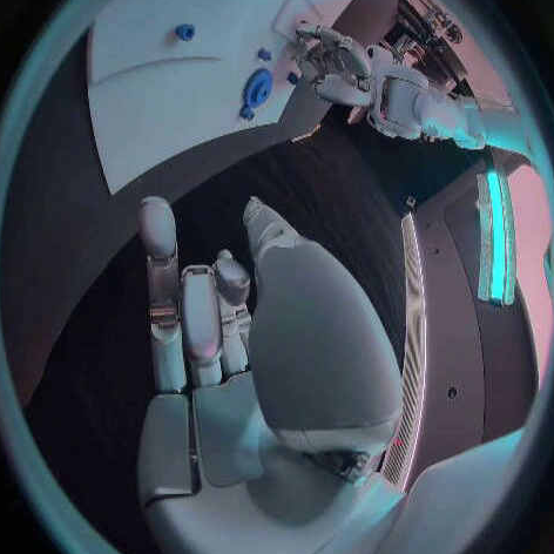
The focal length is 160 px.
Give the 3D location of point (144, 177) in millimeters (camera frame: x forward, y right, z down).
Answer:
(153, -180, -109)

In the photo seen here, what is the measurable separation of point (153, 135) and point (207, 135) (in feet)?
0.329

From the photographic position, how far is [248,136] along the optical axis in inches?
12.07

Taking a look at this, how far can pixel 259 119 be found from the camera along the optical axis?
0.917ft

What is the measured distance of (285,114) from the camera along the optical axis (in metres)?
0.346

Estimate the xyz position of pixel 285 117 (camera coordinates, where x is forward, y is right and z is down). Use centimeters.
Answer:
(36.4, 2.8, -36.4)

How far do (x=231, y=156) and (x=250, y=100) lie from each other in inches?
5.30

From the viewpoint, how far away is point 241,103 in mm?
202

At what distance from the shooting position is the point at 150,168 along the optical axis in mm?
152

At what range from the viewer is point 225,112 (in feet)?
0.630

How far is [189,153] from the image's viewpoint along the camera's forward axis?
0.653 ft

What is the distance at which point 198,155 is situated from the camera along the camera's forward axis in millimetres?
224

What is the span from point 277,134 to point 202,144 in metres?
0.298

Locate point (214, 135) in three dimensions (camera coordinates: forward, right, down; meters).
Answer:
(0.215, -0.106, -0.194)

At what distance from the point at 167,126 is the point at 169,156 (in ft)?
0.144

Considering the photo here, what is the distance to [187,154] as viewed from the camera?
7.76 inches

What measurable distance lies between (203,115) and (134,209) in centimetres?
14.9
